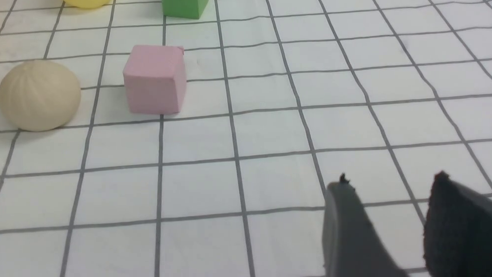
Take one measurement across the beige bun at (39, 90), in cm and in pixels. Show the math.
Real size ≈ 4.7 cm
Edges: (39, 59), (39, 131)
Size in the image = 131 - 59 = 72 px
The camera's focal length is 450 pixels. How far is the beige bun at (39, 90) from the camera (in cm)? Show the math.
Distance from the camera = focal length × real size / size in the image = 450 × 4.7 / 72 = 29.4 cm
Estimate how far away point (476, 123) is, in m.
0.289
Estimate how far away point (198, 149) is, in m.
0.287
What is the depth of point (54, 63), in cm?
30.3
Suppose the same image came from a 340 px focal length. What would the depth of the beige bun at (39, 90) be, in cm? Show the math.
Distance from the camera = focal length × real size / size in the image = 340 × 4.7 / 72 = 22.2 cm
